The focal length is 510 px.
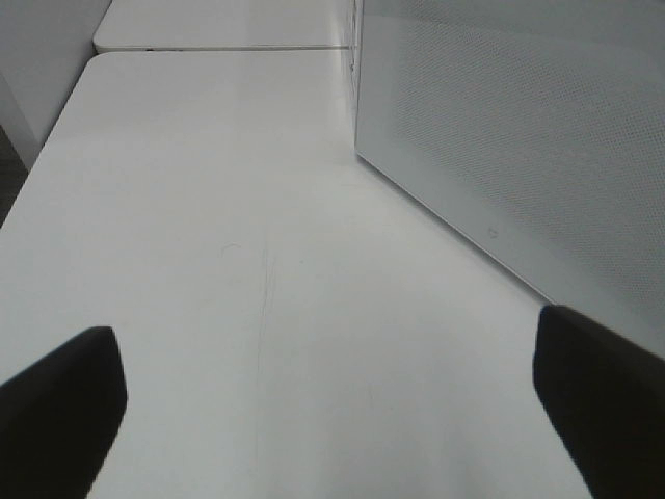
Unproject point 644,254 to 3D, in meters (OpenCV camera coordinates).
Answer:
(0.197, 0.017, 0.326)

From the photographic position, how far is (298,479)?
33.4 cm

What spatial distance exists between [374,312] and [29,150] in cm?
42.5

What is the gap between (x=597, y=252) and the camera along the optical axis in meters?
0.355

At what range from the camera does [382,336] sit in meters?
0.408

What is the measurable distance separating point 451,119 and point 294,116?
24.9cm

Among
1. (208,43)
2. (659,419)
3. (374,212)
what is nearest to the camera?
(659,419)

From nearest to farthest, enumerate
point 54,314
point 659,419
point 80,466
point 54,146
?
1. point 659,419
2. point 80,466
3. point 54,314
4. point 54,146

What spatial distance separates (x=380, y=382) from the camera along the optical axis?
38.0cm

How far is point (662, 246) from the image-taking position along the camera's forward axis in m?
0.313

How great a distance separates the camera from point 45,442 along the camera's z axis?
9.1cm

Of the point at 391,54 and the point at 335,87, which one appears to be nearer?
the point at 391,54

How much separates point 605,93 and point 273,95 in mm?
420

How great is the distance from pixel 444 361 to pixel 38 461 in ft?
1.113

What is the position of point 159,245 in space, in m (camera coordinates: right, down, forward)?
(-0.156, 0.017, 0.470)

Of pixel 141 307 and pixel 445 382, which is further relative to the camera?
pixel 141 307

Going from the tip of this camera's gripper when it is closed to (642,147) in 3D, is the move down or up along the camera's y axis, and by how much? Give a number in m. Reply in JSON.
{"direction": "up", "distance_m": 0.077}

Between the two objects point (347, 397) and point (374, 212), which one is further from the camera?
point (374, 212)

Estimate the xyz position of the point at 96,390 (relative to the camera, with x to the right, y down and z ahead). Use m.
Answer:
(-0.049, 0.034, 0.108)

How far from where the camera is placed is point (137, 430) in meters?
0.355

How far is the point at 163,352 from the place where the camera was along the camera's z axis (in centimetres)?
39.6

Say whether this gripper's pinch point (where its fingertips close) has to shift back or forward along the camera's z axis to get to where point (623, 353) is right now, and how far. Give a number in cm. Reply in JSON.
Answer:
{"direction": "back", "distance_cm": 2.7}

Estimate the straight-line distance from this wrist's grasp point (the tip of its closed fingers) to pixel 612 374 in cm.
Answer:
5.8

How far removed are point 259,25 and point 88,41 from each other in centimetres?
23.6

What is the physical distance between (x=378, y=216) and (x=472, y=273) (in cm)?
10.4

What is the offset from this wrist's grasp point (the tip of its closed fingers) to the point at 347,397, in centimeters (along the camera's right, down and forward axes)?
(1.2, 9.2, 25.1)

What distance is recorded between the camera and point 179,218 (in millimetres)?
494
